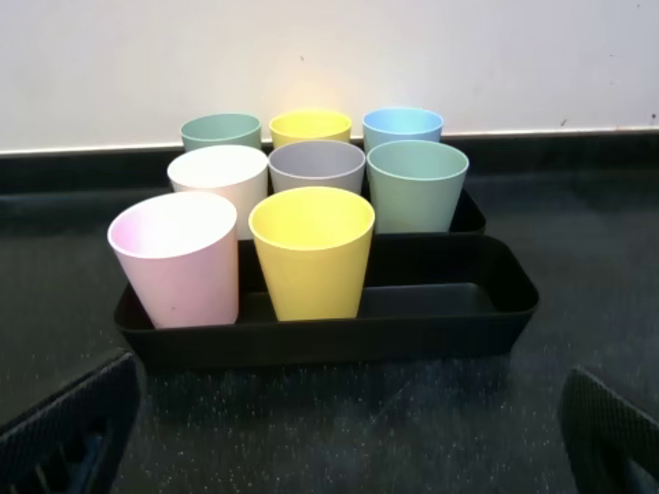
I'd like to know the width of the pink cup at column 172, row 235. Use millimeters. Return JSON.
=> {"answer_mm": 66}
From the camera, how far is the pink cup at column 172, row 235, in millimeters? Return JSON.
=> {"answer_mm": 289}
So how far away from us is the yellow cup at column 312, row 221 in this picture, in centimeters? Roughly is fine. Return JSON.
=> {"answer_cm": 30}
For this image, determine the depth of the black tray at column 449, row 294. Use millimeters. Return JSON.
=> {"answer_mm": 345}
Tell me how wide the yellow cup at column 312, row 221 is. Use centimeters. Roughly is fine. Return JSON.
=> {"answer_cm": 6}
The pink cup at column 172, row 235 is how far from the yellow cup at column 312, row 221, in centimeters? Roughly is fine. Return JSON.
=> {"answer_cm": 9}
